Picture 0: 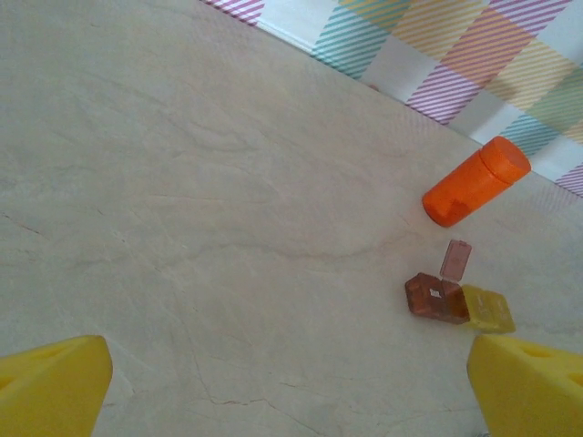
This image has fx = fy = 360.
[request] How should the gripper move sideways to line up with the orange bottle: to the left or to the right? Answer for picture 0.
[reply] right
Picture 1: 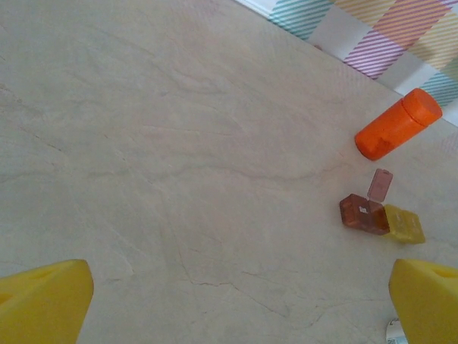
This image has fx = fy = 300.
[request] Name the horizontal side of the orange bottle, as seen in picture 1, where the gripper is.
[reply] left
